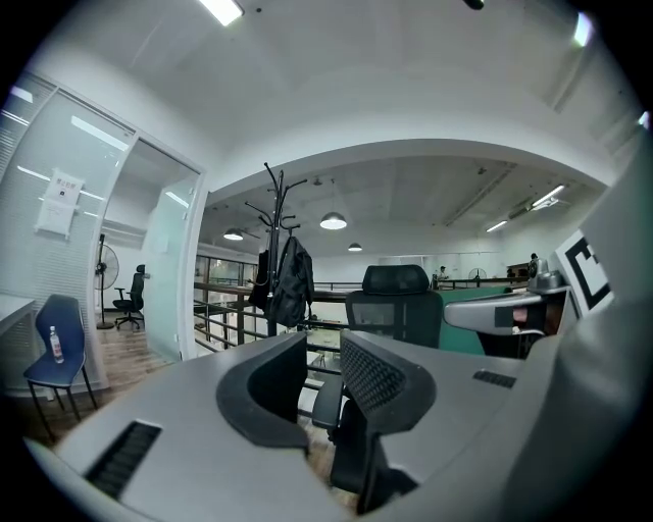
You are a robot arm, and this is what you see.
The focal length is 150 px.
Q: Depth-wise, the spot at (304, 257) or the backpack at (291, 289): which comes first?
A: the backpack at (291, 289)
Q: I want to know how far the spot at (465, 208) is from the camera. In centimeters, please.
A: 379 centimetres
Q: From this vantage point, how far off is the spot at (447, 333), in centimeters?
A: 65 centimetres
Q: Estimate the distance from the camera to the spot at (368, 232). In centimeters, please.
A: 545 centimetres
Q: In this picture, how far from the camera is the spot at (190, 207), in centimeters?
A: 138 centimetres
